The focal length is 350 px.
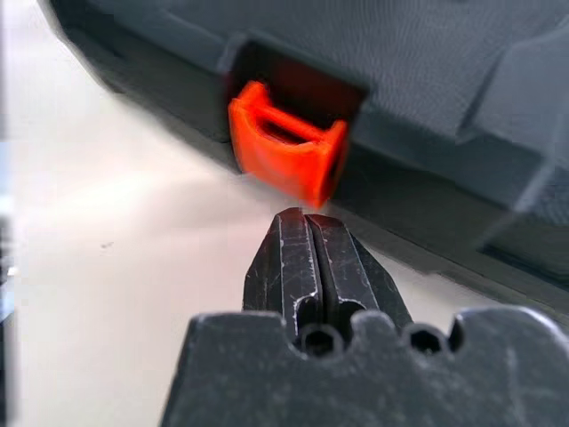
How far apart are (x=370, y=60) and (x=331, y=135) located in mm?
19

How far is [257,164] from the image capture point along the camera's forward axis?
9.5 cm

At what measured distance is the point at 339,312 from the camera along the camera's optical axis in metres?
0.061

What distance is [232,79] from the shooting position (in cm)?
8.8

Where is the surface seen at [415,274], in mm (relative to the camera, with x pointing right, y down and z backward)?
(43, 21, -115)

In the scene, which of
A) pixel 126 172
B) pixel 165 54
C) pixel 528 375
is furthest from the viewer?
pixel 126 172

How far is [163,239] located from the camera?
0.134 meters

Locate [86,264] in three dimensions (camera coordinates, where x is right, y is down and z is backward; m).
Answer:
(-0.072, 0.020, -0.130)

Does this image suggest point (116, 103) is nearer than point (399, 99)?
No

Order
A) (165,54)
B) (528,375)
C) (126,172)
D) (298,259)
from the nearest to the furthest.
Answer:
(528,375), (298,259), (165,54), (126,172)

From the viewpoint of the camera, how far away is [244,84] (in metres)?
0.091

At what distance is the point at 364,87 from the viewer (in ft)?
0.247

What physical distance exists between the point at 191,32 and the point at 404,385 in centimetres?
9.0

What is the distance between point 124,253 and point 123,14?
3.12 inches

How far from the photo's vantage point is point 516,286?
0.095 meters

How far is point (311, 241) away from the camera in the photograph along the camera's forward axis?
77 millimetres

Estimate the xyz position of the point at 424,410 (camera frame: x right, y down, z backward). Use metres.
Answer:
(0.017, 0.023, -0.041)

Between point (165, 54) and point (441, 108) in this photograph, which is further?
point (165, 54)

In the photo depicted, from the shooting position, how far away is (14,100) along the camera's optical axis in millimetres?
163

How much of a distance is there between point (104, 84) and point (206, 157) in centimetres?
6.5

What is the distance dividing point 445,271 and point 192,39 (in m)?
0.097

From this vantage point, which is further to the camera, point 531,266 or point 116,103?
point 116,103

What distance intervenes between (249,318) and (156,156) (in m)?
0.116
